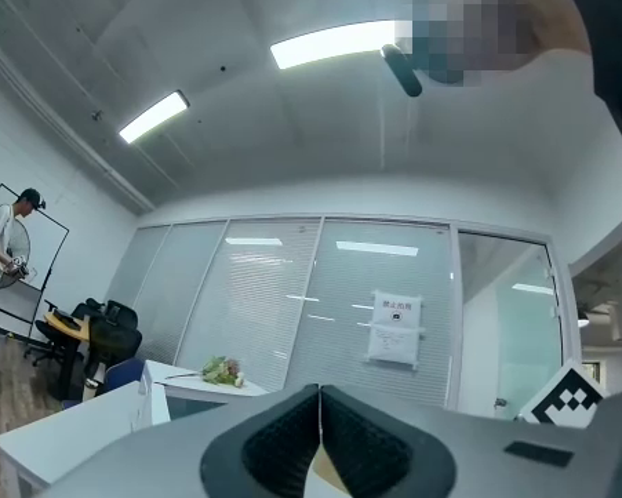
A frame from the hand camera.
> Which is further off, pixel (177, 250) or pixel (162, 181)?
pixel (162, 181)
> Which is further off, pixel (298, 91) or pixel (206, 188)?
pixel (206, 188)
> Which is further off, pixel (316, 87) or pixel (258, 331)?
pixel (316, 87)
> What's the depth of pixel (171, 140) in this frame?
3.0 m
> How far is pixel (162, 181) located from pixel (177, 250)?
2.2 m
> Now find how far pixel (298, 91) is from pixel (316, 87).
0.2 m
